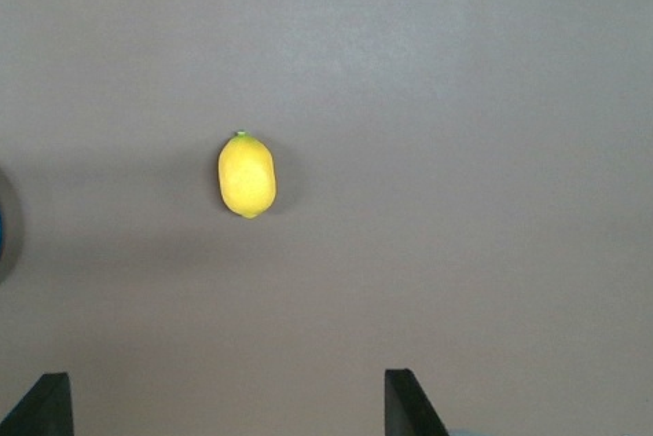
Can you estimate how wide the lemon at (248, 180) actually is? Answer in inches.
2.3

